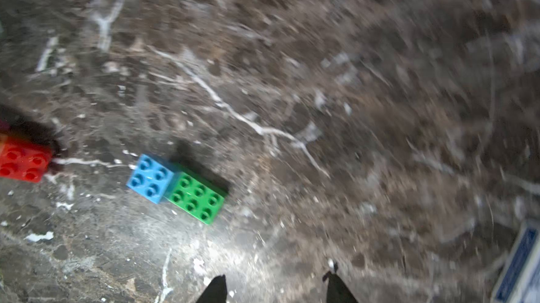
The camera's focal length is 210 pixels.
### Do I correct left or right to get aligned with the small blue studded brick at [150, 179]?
Left

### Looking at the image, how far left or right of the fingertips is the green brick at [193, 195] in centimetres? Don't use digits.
Eight centimetres left

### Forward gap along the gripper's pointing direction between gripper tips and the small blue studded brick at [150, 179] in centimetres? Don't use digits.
Ten centimetres

